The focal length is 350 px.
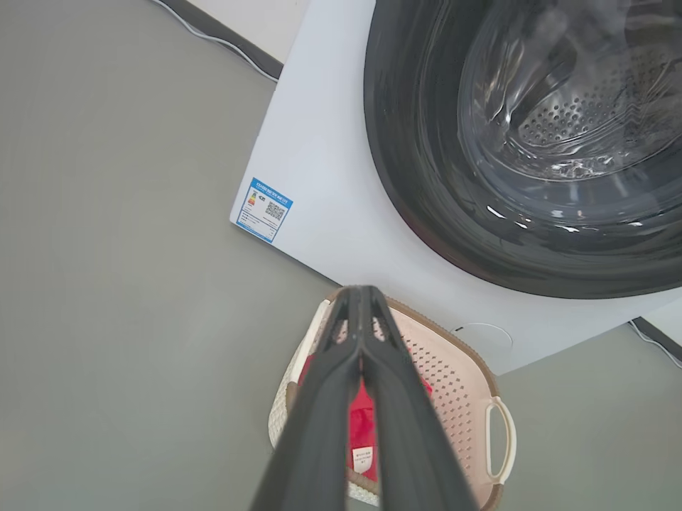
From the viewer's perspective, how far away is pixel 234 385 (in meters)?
0.53

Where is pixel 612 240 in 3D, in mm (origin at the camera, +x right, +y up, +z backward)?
(356, 20, -431)

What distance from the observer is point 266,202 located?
0.63m

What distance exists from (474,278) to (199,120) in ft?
2.32

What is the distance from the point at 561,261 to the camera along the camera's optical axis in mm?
464

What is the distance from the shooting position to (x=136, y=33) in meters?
0.93

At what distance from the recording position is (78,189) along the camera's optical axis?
610 millimetres

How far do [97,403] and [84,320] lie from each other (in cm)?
11.9

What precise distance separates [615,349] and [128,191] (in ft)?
4.71

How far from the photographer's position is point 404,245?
58.0 cm

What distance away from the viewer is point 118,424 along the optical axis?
438mm

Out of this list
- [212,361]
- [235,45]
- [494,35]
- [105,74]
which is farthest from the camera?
[235,45]

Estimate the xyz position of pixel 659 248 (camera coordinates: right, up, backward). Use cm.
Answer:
(40.1, 1.0, -40.5)

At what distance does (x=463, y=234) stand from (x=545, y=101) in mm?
190

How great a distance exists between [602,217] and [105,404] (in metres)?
0.69

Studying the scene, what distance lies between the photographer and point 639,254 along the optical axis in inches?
16.51

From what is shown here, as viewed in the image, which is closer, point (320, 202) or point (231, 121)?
point (320, 202)

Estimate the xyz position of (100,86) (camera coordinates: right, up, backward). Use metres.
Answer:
(-0.504, 0.356, -0.766)

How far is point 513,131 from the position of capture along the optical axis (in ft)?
1.43

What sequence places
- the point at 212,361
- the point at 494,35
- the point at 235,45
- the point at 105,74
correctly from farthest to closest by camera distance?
the point at 235,45 → the point at 105,74 → the point at 212,361 → the point at 494,35

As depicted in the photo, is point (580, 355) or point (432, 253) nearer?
point (432, 253)

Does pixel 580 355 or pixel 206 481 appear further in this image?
pixel 580 355

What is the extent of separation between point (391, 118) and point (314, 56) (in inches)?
4.98
